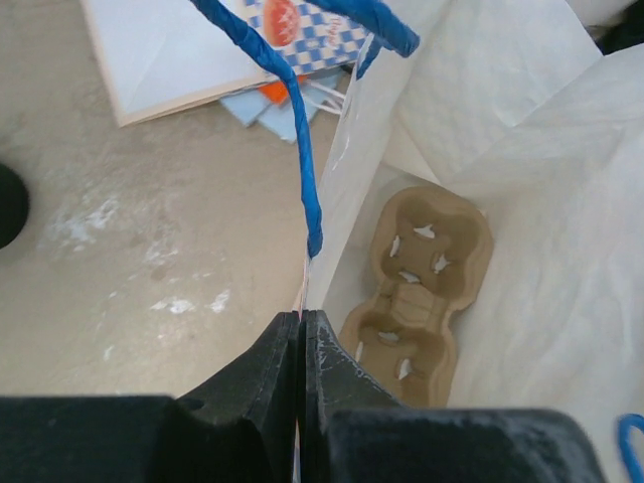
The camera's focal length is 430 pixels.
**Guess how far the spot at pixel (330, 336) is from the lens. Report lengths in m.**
0.113 m

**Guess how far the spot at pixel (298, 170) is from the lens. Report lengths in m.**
0.431 m

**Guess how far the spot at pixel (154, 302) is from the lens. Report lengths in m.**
0.397 m

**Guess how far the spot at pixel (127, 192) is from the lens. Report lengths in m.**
0.409 m

